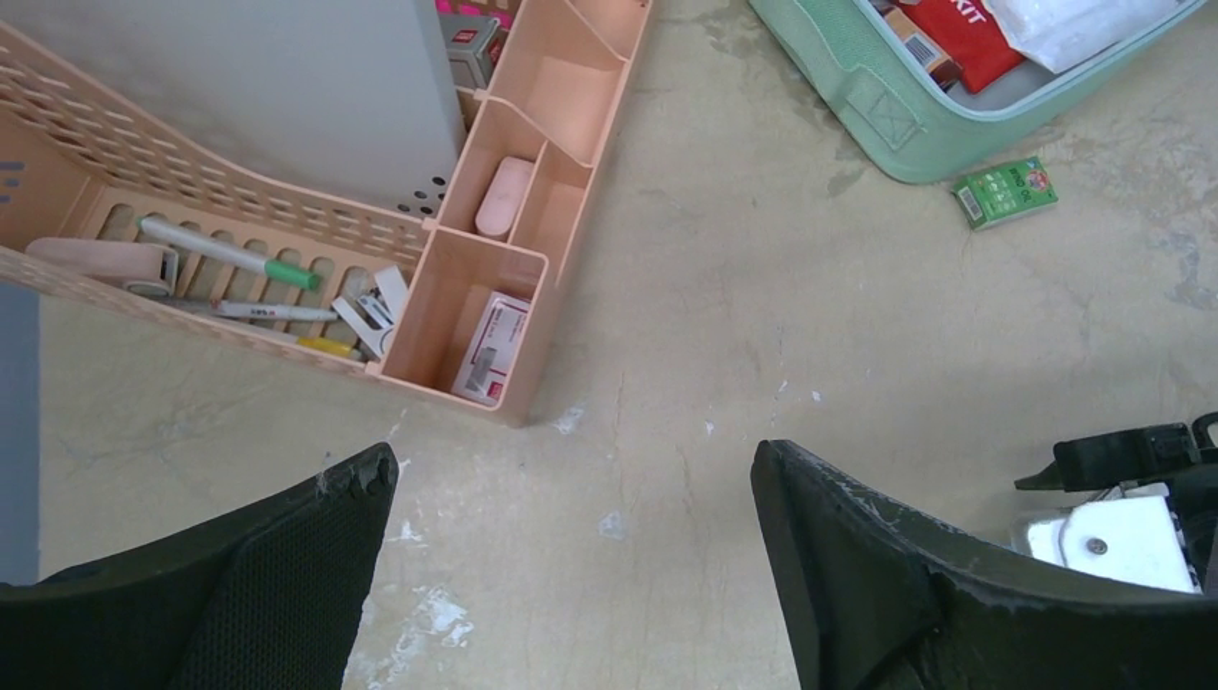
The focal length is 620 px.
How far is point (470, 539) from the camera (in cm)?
36.8
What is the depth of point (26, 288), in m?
0.391
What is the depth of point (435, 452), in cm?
37.9
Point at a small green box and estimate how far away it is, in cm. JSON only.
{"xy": [1000, 193], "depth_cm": 40.4}
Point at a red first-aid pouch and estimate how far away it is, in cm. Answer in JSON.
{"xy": [965, 43], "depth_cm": 41.9}
